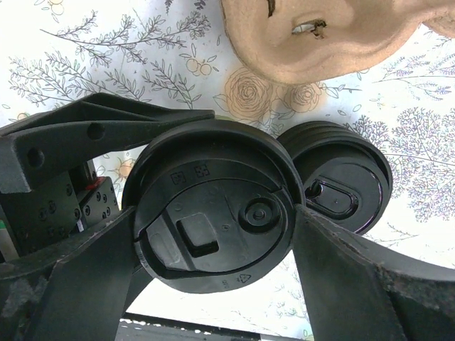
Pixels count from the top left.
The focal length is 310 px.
To reach the brown pulp cup carrier in this image, which way should the chunky round black plastic lid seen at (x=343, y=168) go vertically? Return JSON.
=> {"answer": "up"}
left or right: which way must the chunky round black plastic lid shift to be centred horizontally in the frame? Return JSON.
=> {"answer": "left"}
Horizontally, does moving the gripper right lead away from the brown pulp cup carrier? Return JSON.
=> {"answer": false}
